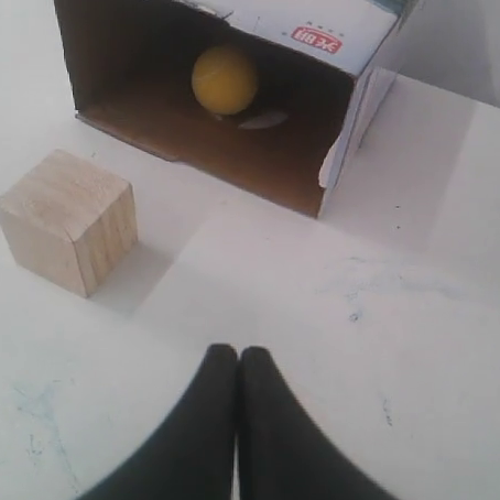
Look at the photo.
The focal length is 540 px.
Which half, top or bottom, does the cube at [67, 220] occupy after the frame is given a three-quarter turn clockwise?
bottom
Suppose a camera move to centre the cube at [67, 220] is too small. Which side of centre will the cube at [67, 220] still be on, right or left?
left
